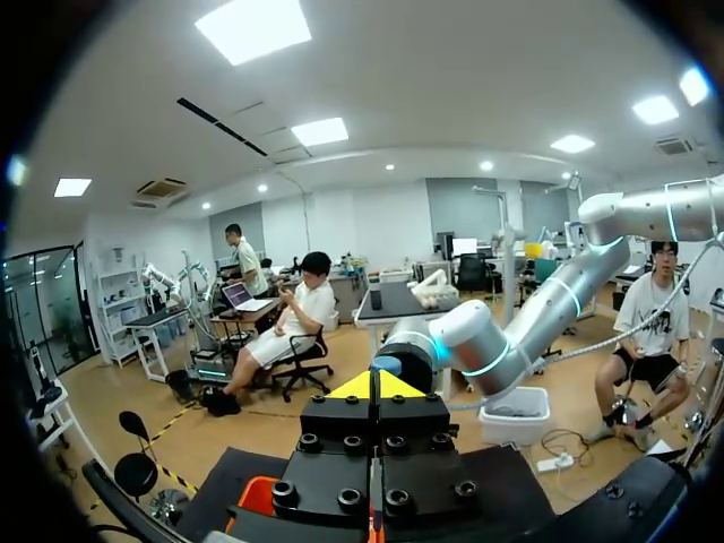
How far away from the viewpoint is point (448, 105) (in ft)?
6.41

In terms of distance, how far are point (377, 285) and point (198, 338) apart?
2139 mm

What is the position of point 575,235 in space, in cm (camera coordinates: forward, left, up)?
(332.0, -387.0, 90.4)

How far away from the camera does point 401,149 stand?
121.08 inches

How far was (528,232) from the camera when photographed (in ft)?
15.62

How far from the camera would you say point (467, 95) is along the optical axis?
1714mm

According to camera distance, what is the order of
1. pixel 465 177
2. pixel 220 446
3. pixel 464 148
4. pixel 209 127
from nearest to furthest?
pixel 220 446, pixel 209 127, pixel 464 148, pixel 465 177

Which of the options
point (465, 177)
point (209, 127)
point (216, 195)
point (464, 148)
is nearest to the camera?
point (209, 127)

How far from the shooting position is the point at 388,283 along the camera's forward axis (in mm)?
2460

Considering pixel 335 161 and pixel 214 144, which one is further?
pixel 335 161

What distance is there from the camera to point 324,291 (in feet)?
6.26

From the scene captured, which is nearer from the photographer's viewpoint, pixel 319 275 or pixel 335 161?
pixel 319 275

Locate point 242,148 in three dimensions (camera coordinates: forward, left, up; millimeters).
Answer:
(2302, 1605, 1656)

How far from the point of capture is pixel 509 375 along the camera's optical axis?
332 millimetres

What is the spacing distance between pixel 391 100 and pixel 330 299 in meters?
2.02

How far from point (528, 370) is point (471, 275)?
11.375 feet

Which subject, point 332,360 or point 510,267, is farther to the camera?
point 332,360

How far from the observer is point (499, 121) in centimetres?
217.5

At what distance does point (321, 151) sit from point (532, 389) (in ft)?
11.69

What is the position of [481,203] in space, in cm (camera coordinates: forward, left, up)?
(477.9, -242.2, 178.9)

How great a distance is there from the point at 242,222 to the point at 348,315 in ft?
11.56

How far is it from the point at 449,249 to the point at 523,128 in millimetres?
2834

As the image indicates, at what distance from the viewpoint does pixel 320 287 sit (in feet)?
6.28
